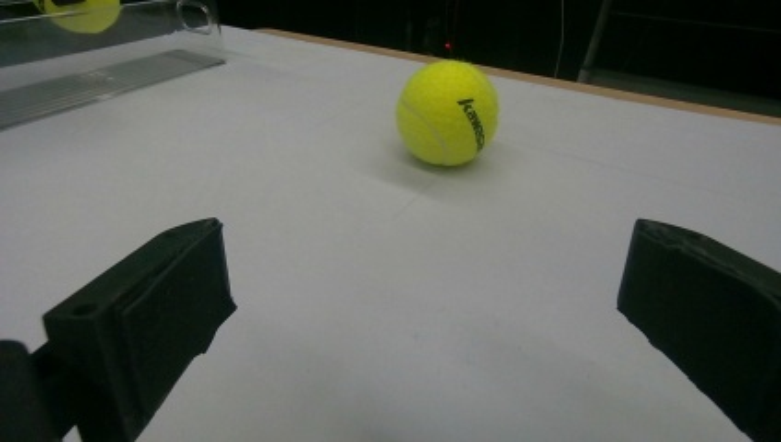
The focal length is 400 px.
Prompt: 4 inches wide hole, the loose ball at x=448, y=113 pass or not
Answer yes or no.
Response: Yes.

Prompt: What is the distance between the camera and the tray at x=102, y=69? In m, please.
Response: 0.354 metres.

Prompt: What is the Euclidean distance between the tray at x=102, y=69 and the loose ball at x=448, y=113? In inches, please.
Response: 12.7 inches.

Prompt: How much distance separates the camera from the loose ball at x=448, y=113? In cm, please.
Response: 23.2 centimetres.

